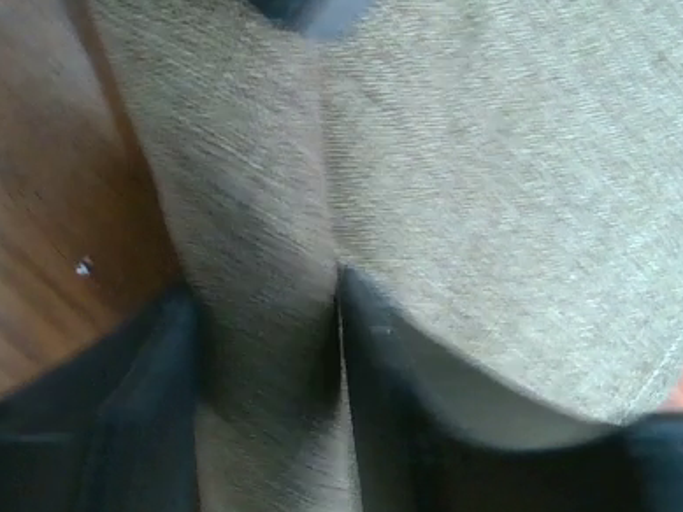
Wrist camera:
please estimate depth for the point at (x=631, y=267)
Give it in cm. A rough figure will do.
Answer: 20 cm or so.
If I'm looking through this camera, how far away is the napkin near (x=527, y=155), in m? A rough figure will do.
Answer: About 0.18 m.
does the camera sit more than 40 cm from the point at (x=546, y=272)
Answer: Nope.
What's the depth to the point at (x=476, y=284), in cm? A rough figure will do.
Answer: 18 cm, roughly.
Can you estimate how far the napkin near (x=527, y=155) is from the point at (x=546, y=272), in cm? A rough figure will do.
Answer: It's about 3 cm.
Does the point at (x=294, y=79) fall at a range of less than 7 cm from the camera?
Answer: Nope.
